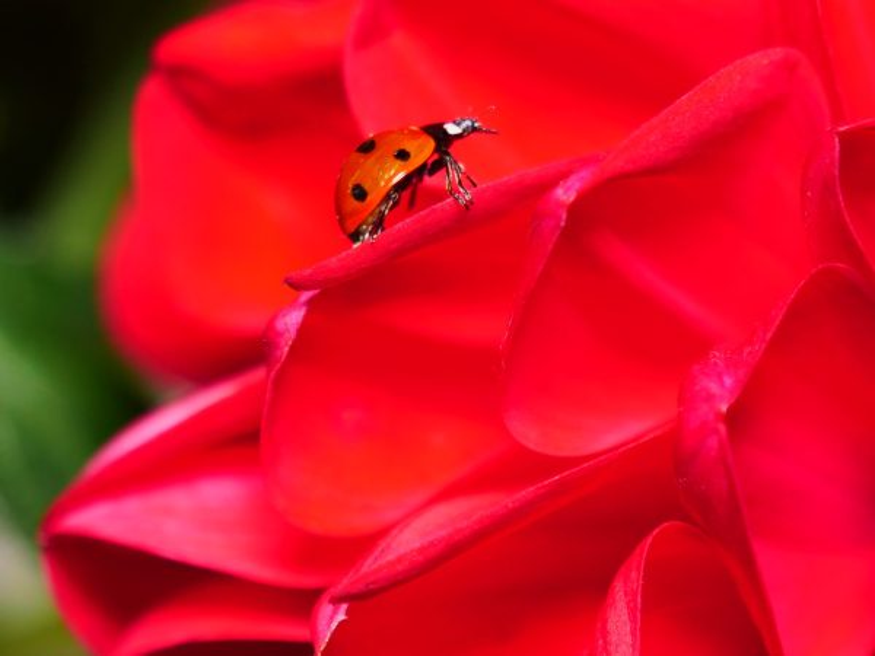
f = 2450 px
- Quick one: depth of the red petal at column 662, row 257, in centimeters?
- Approximately 11.6 cm
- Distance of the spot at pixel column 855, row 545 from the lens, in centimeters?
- Approximately 11.4 cm
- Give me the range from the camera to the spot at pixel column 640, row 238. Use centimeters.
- Approximately 11.4 cm
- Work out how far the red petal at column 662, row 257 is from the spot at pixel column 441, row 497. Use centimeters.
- Approximately 1.6 cm
